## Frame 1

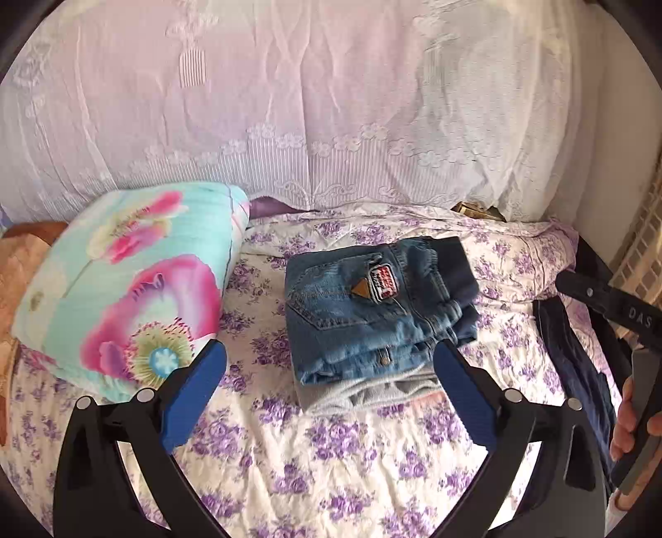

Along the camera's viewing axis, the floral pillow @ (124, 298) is 9.7 inches out.
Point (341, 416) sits 12.0 inches from the camera.
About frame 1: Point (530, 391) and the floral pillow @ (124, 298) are 26.9 inches apart.
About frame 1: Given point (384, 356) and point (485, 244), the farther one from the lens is point (485, 244).
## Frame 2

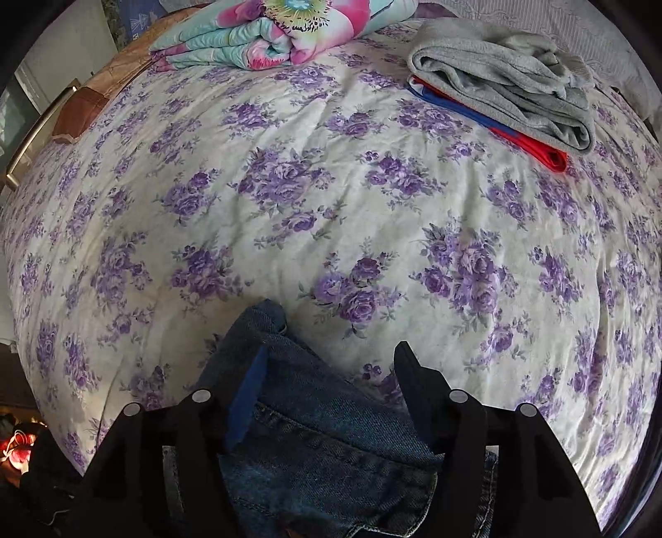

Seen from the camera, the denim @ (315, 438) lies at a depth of 4.7 inches.
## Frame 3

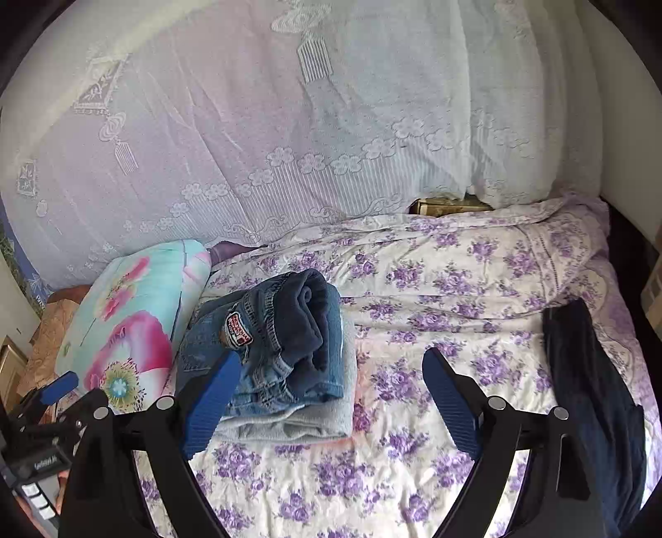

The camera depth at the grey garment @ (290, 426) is 11.2 inches.
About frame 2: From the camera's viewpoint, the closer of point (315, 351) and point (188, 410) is point (188, 410).
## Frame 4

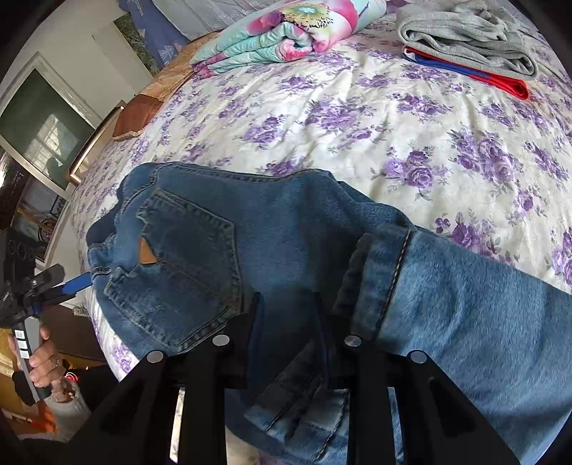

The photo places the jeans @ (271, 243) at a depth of 5.5 inches.
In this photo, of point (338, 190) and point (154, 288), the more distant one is point (154, 288).
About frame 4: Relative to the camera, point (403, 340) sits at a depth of 2.8 inches.
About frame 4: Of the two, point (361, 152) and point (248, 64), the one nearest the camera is point (361, 152).
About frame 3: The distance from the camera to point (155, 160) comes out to 15.5 inches.
